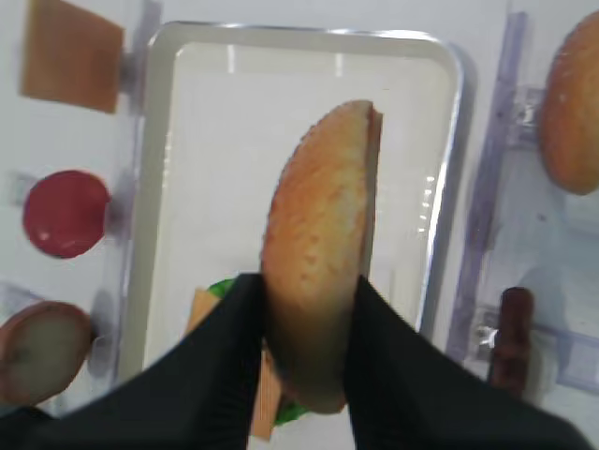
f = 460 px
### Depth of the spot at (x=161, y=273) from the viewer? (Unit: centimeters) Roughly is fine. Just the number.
42

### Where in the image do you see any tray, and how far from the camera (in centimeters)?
(x=410, y=225), 32 cm

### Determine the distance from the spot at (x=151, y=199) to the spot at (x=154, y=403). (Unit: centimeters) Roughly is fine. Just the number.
36

